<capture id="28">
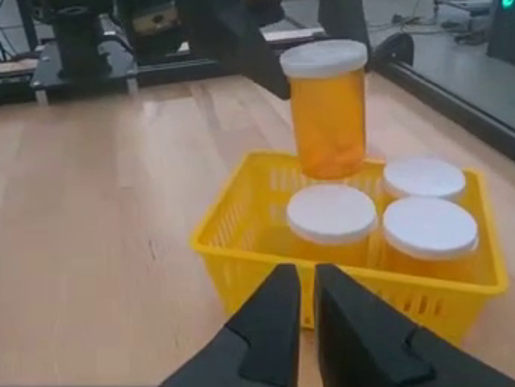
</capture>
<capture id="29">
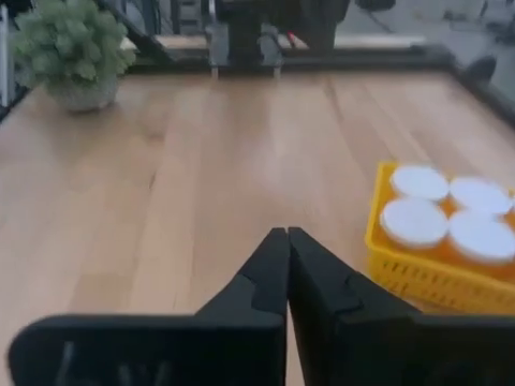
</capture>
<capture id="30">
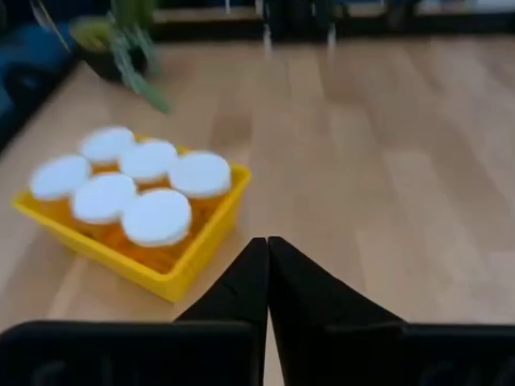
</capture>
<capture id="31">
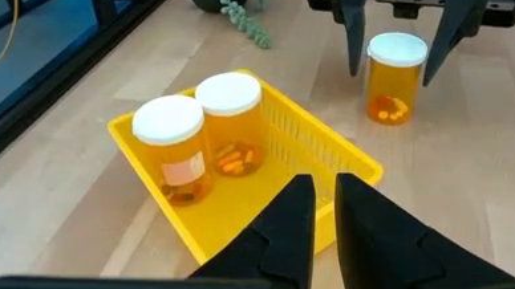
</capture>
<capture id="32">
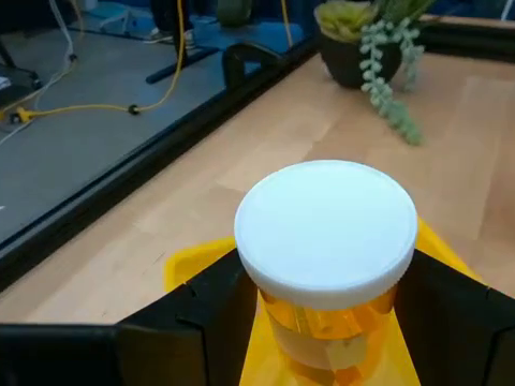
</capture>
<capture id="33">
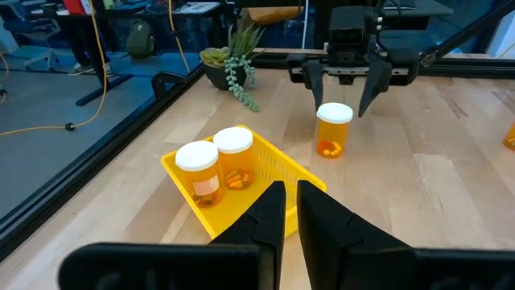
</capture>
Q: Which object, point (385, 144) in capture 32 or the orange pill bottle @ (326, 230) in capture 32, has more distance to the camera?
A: Point (385, 144) in capture 32, it's more distant.
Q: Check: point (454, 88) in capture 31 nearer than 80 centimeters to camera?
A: yes
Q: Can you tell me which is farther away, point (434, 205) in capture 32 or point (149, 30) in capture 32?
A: I'd go with point (149, 30) in capture 32.
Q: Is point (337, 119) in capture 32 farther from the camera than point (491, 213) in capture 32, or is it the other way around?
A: Farther: point (337, 119) in capture 32
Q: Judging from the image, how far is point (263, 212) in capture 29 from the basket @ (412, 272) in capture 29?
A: Looks like 14.9 centimeters.
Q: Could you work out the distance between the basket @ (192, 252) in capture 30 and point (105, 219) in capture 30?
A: ~6.2 centimeters
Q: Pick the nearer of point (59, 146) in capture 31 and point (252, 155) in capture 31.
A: It looks like point (252, 155) in capture 31 is nearer.
